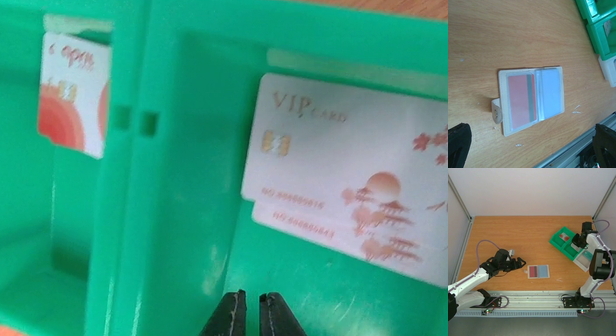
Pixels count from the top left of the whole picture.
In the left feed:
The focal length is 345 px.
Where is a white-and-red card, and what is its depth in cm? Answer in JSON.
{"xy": [74, 91], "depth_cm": 17.1}
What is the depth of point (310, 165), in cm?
14.1
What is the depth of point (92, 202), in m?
0.201
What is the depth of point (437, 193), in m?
0.128
